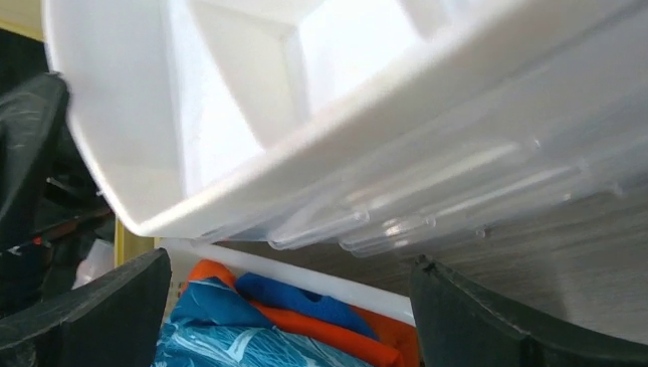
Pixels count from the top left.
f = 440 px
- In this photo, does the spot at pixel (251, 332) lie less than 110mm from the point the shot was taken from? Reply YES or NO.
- NO
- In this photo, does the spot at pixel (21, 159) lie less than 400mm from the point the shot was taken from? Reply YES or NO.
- YES
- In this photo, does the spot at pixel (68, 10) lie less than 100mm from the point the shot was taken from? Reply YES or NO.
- NO
